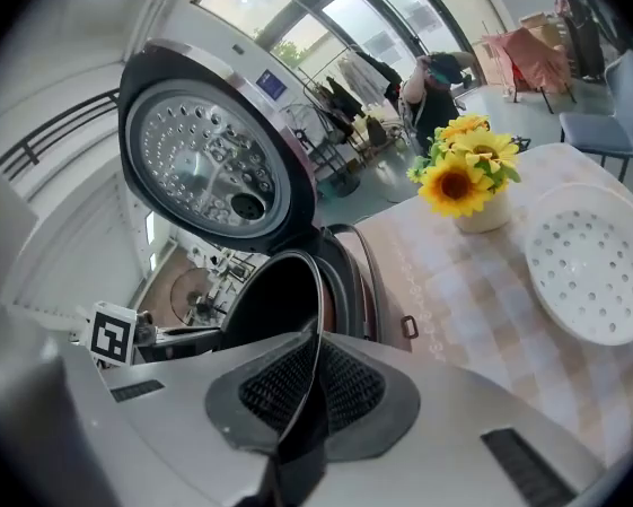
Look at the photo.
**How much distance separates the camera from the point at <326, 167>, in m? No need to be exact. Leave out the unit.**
2.9

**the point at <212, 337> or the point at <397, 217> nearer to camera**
point at <212, 337>

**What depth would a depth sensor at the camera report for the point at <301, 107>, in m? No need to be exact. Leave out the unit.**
2.2

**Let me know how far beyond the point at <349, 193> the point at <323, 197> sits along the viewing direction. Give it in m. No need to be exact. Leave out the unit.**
0.7

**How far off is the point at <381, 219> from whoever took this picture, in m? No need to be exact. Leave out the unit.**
0.4

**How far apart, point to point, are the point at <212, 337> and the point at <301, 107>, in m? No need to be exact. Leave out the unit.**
3.1

